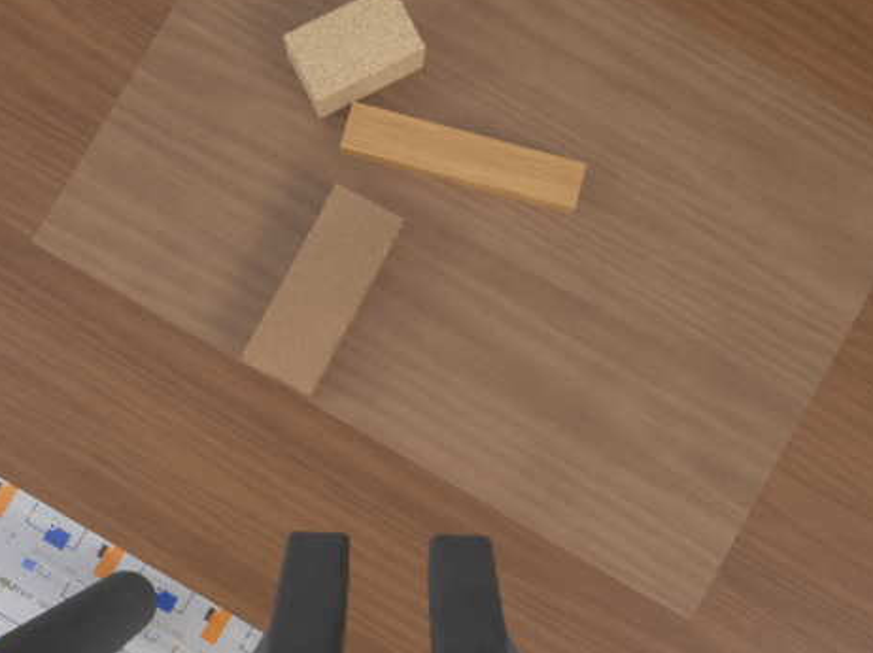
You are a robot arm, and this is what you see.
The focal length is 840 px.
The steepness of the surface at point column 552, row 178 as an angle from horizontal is 0°.
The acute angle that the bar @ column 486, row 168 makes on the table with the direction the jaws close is 14°.
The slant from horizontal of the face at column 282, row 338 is 0°.
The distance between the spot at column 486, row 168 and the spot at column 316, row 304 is 11.3 cm.
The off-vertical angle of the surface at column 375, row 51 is 90°.
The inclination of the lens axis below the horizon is 82°.
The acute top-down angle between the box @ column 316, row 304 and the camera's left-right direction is 62°.
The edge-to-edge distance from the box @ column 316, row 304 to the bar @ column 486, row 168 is 2.1 cm.
